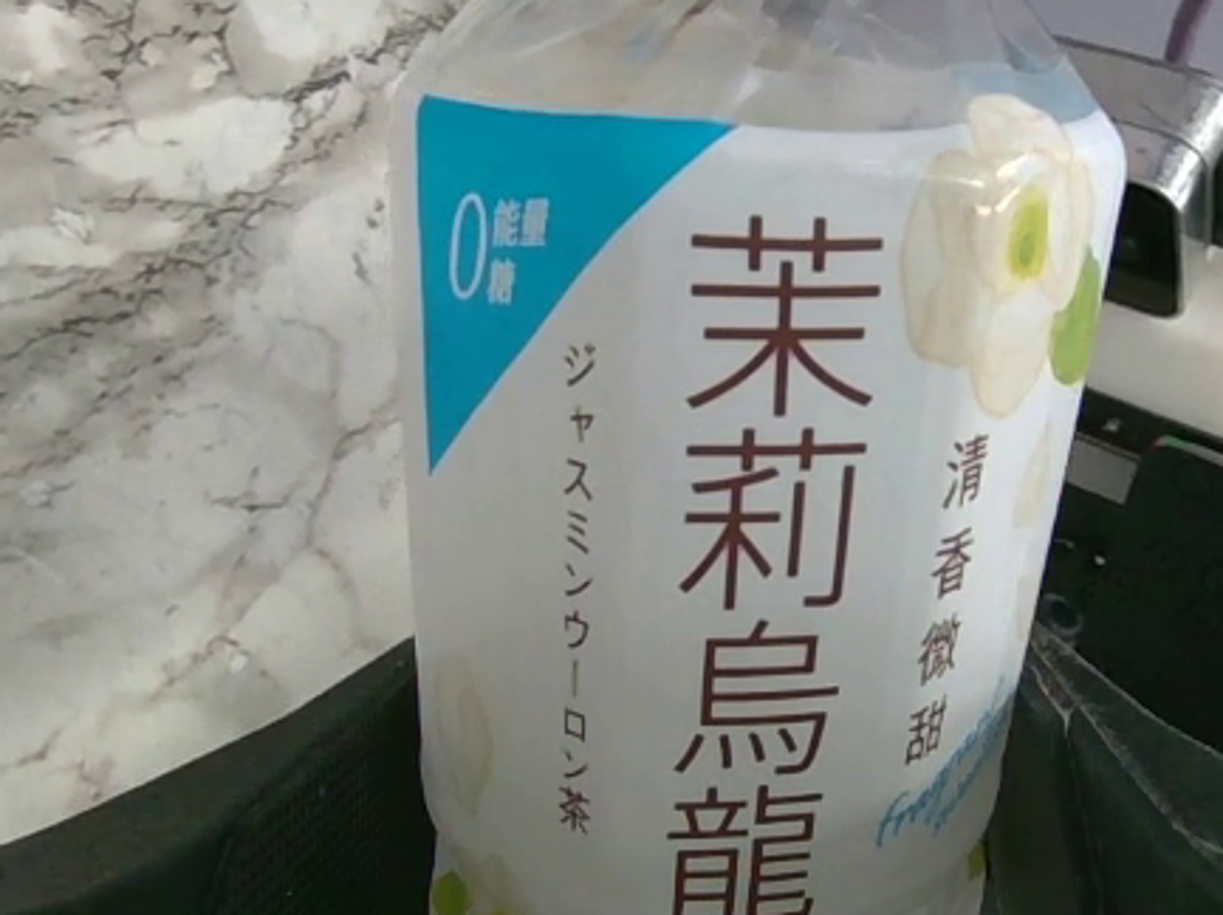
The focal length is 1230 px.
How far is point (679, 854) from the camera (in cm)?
10.1
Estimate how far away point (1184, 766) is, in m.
0.097
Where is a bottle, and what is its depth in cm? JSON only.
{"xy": [758, 159], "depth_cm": 7.9}
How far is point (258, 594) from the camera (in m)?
0.351
